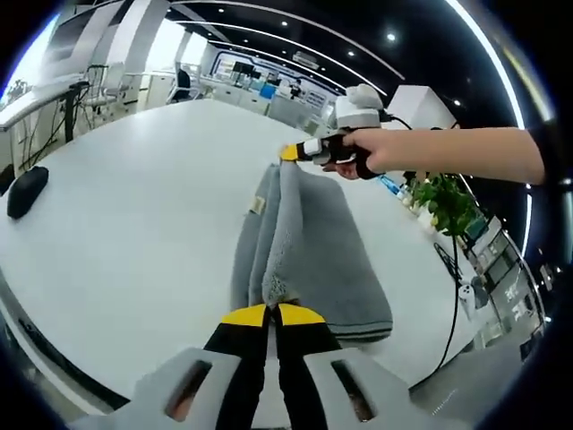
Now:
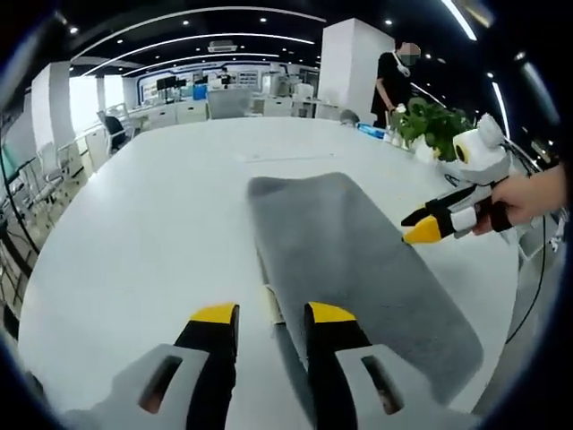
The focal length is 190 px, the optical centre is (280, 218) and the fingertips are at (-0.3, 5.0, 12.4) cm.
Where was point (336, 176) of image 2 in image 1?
[331, 181]
